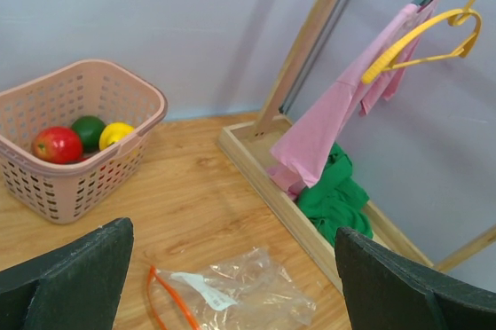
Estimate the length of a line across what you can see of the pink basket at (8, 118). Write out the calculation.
Real size: about 22.8 cm
Opposite edges: (45, 76), (114, 189)
Size in pixels = sqrt((114 - 45)^2 + (189 - 76)^2) = 132 px
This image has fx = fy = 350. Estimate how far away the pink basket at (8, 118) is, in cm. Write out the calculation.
Depth = focal length * real size / size in pixels = 350 * 22.8 / 132 = 60.5 cm
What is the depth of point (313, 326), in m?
0.646
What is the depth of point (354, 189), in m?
0.866
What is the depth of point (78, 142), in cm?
65.8
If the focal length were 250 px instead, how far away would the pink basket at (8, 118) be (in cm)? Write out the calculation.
Depth = focal length * real size / size in pixels = 250 * 22.8 / 132 = 43.2 cm
